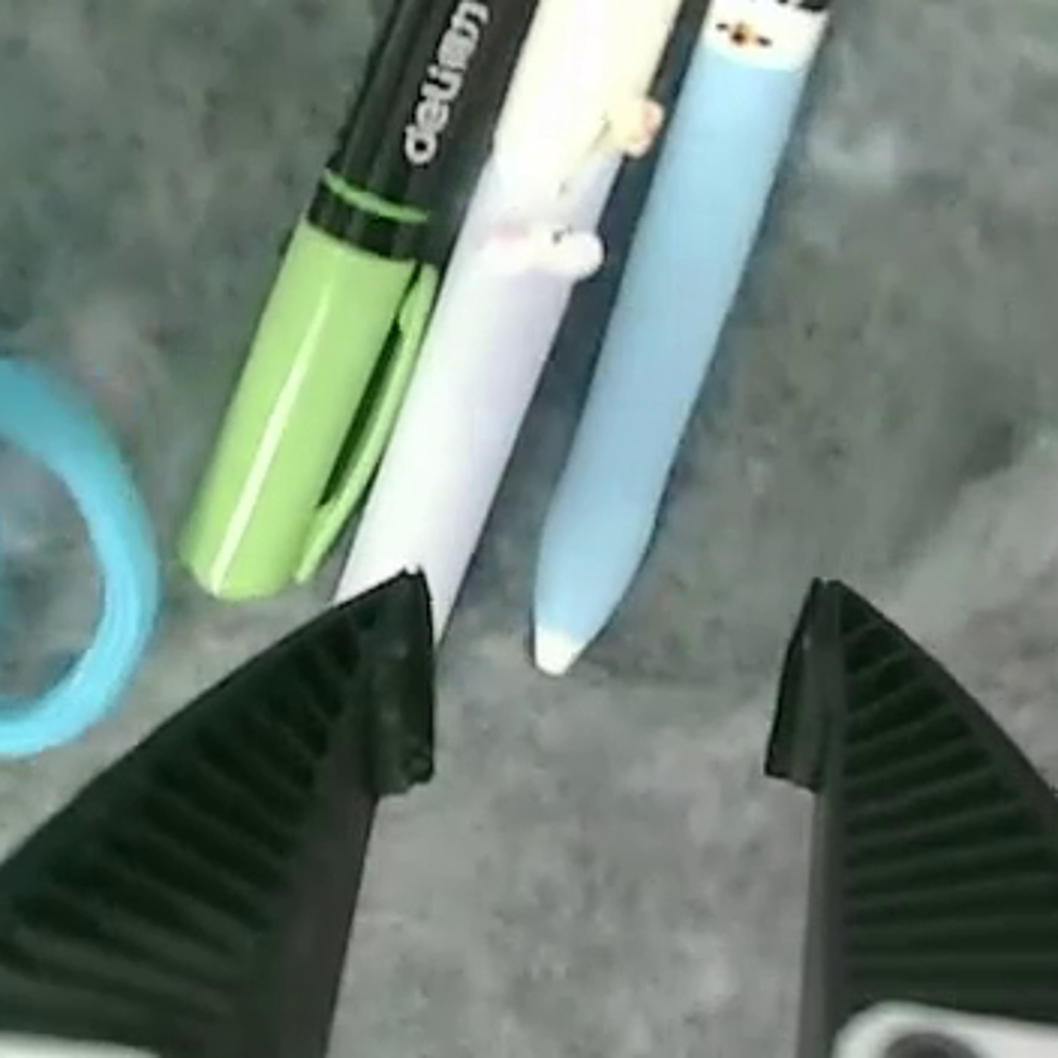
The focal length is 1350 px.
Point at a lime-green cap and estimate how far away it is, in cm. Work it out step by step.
Position in the image: (293, 395)
Endpoints: (236, 400), (381, 451)
Apparent span = √((381 - 236)² + (451 - 400)²) = 154 px
Real span ≈ 1.5 cm
Distance = focal length · real span / apparent span = 1350 · 1.5 / 154 = 13.1 cm
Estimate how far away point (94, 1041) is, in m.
0.077
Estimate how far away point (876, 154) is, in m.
0.134
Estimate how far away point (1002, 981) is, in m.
0.083
